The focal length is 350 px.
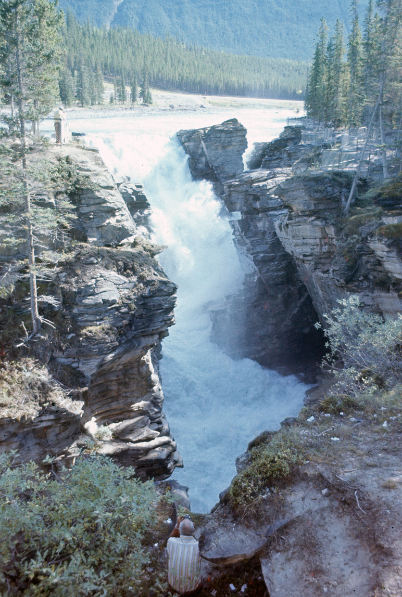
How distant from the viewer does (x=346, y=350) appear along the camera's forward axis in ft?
53.9

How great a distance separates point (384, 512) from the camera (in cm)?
583

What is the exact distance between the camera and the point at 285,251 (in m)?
27.4

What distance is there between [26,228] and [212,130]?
30.0 m

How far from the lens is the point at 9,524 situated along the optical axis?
4798 mm

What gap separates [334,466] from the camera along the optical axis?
7.45 metres

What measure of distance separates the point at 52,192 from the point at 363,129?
36134 millimetres

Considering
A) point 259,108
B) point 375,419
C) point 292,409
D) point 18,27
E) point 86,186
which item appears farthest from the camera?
point 259,108

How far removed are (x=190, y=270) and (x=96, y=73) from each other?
48882 millimetres

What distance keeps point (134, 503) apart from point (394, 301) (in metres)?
17.9

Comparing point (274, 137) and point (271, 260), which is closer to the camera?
point (271, 260)

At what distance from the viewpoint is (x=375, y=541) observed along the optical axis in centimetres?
543

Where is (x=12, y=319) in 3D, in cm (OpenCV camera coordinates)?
(-775, 83, 1421)

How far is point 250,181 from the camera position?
27.3 meters

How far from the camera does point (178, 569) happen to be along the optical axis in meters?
5.51

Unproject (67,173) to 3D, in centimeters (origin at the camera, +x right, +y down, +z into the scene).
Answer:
(-630, -591, 1632)

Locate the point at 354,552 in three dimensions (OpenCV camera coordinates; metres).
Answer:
(2.33, 3.85, 5.44)

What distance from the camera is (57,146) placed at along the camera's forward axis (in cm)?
1845

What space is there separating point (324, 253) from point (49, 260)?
1598 cm

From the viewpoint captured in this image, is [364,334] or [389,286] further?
[389,286]

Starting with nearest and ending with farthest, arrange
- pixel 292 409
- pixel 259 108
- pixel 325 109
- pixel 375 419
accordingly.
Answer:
1. pixel 375 419
2. pixel 292 409
3. pixel 325 109
4. pixel 259 108

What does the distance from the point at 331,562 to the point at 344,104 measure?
151 ft

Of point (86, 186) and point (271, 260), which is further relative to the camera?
point (271, 260)
